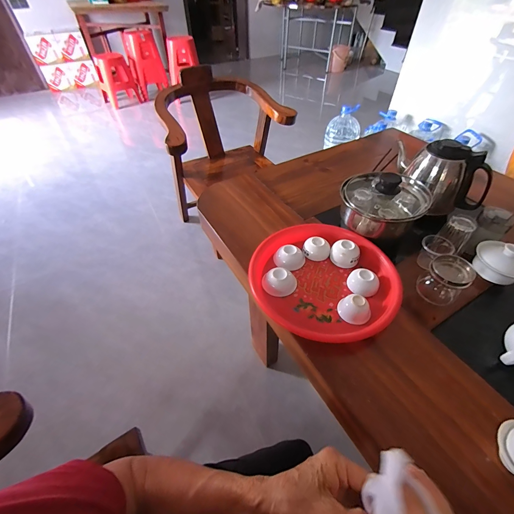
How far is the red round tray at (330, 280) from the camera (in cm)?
48.9
